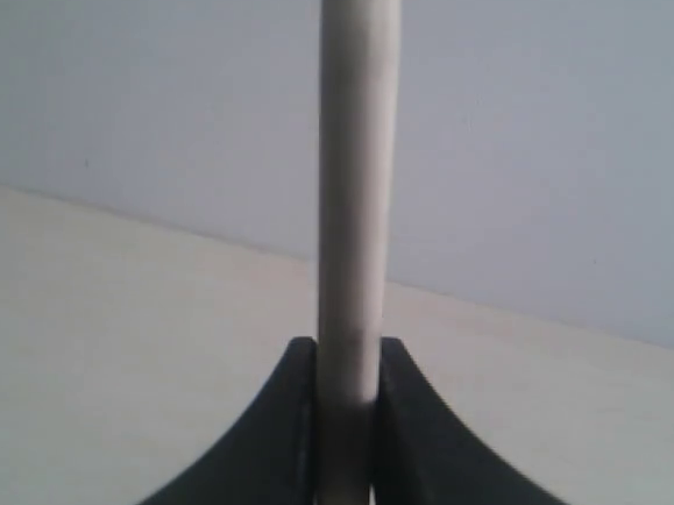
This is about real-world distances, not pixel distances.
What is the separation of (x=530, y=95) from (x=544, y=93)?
1.0 cm

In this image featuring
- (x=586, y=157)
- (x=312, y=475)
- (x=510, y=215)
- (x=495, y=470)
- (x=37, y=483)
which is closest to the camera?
(x=495, y=470)

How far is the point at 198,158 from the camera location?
0.475 m

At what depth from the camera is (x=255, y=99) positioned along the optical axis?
0.436m

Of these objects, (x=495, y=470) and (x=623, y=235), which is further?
(x=623, y=235)

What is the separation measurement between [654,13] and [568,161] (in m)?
0.121

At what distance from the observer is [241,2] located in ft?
1.270

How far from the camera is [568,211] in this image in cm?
49.5

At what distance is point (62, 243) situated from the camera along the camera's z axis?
1.542 feet

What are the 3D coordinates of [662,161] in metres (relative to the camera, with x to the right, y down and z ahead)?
(0.260, -0.073, 0.457)

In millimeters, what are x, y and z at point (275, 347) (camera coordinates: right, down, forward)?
(-48, 74, 455)

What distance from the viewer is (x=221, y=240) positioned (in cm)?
53.0

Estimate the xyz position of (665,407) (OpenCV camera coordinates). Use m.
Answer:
(0.296, 0.140, 0.528)

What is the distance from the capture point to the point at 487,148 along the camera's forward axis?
456 mm

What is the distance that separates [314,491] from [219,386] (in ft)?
1.070

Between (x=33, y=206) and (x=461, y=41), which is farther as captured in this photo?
(x=33, y=206)

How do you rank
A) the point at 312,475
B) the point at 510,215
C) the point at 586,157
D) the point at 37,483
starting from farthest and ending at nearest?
the point at 510,215, the point at 586,157, the point at 37,483, the point at 312,475

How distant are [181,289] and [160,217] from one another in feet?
0.279

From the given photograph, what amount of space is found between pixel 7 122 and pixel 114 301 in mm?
172

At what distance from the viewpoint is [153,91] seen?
0.436 m

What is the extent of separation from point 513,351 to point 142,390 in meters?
0.321

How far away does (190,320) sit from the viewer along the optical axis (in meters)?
0.450

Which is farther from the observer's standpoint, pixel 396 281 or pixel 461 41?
pixel 396 281
